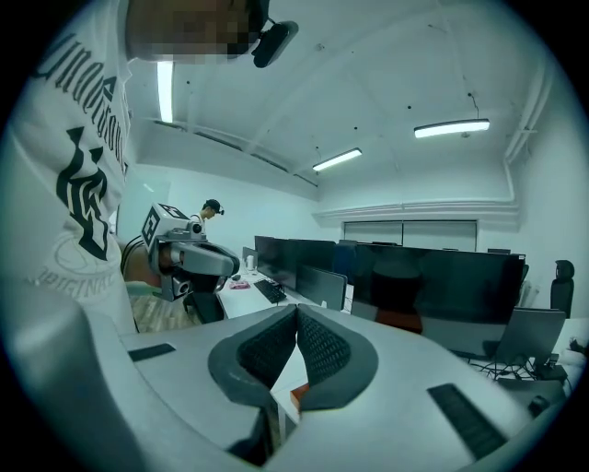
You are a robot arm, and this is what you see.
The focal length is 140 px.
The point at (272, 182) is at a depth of 374.6 cm.
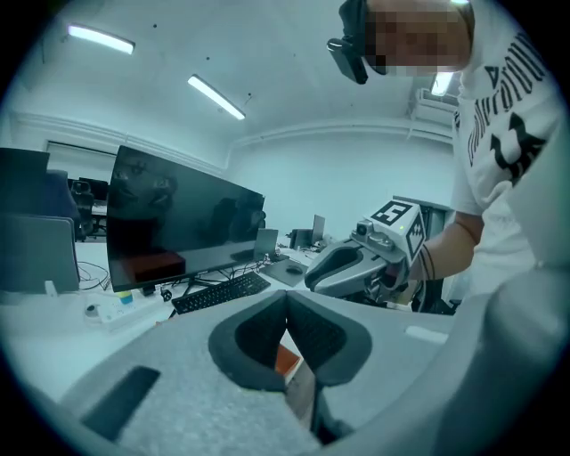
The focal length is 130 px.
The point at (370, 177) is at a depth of 207.4 cm.
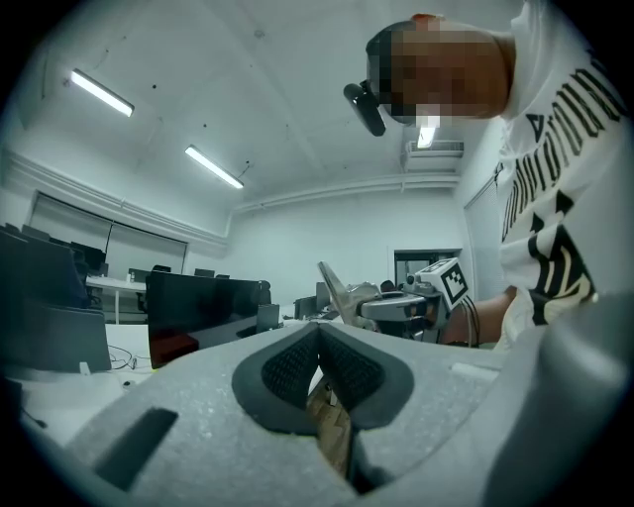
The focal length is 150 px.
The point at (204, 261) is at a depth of 337.5 cm.
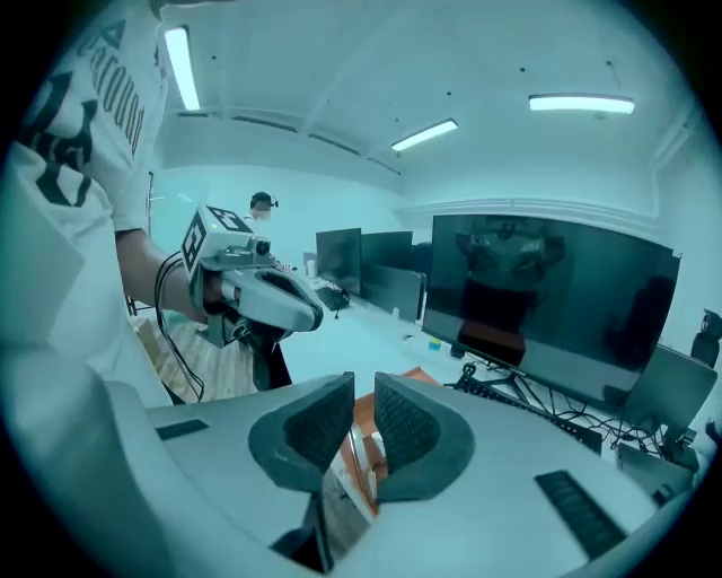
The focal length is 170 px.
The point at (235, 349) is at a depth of 166.1 cm.
